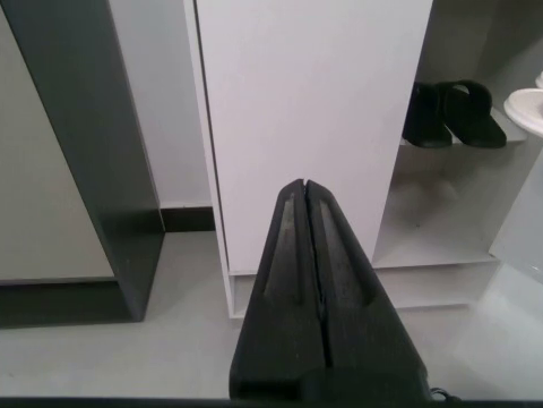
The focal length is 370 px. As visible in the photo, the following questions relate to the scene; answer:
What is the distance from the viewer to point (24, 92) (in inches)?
15.73

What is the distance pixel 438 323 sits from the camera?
2.184 feet

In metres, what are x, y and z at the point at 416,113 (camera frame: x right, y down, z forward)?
(0.215, -0.133, 0.546)

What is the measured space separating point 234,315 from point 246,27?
47.5cm

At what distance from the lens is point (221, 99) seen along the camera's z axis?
0.41 metres

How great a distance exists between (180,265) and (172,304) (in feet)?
0.32

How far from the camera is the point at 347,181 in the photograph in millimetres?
486

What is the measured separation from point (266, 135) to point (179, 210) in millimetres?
443

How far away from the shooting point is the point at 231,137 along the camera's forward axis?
0.44m

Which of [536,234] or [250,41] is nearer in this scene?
[250,41]

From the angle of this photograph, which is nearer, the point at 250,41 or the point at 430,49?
the point at 250,41

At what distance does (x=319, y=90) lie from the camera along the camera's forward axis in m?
0.41

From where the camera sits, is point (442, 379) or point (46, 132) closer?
point (46, 132)

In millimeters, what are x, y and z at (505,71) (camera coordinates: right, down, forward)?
(369, -208, 581)

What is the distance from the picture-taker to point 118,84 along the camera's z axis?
611mm

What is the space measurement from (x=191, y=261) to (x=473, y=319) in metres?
0.56

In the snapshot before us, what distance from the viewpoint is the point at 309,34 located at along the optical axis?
1.221ft
